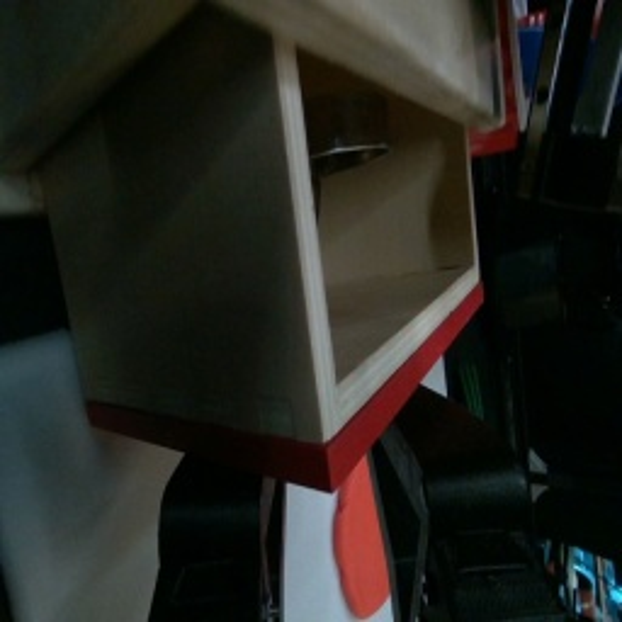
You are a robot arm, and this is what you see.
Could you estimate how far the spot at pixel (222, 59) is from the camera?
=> Roughly 2.5in
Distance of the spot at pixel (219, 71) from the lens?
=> Roughly 2.5in
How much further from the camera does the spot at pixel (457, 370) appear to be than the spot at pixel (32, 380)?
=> Roughly 10.8in
